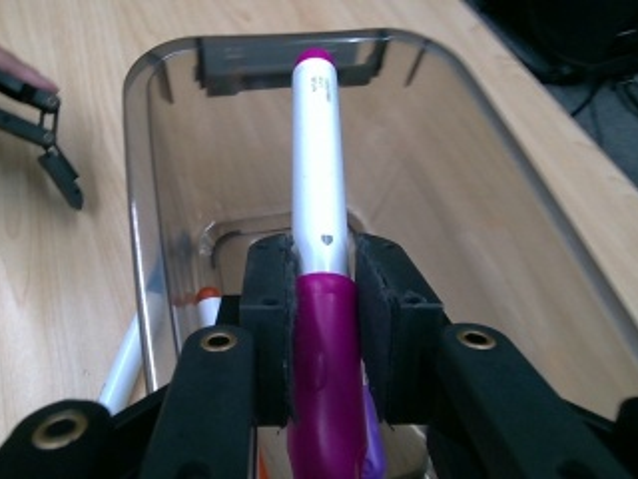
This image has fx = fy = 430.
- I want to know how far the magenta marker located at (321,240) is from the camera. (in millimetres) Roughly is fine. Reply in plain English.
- The magenta marker located at (321,240) is at a depth of 101 mm.
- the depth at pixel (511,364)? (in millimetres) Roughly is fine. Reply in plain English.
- Pixel (511,364) appears at a camera distance of 63 mm.
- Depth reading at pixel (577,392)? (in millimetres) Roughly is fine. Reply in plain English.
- The camera sees pixel (577,392) at a depth of 180 mm.
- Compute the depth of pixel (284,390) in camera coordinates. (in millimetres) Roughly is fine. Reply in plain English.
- In camera coordinates, pixel (284,390) has a depth of 73 mm.
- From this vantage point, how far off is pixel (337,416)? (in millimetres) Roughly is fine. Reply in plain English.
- From the lens, pixel (337,416) is about 84 mm away.
